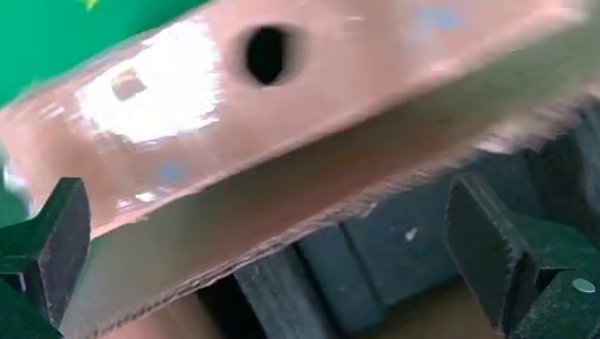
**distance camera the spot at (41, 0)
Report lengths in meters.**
0.392

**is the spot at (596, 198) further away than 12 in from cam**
yes

